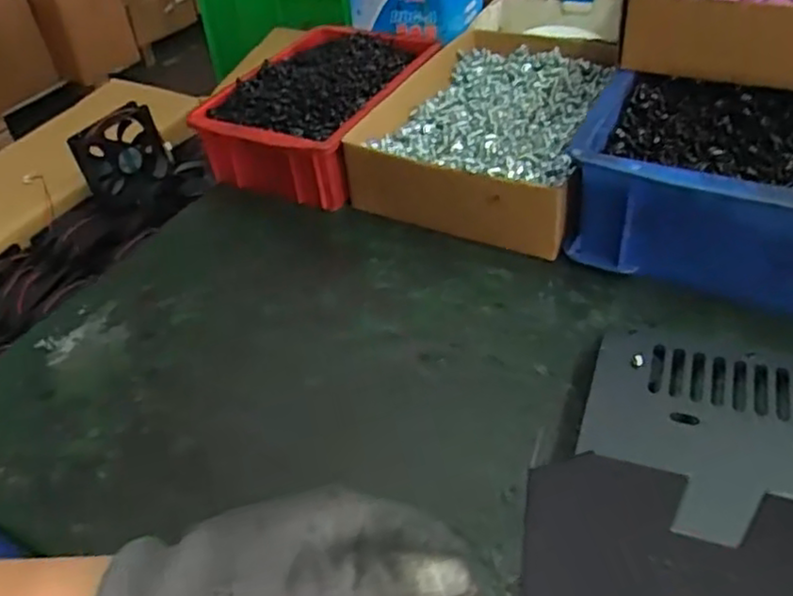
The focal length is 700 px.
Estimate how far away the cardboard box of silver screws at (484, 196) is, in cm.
54.7
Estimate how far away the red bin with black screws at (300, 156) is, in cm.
57.6
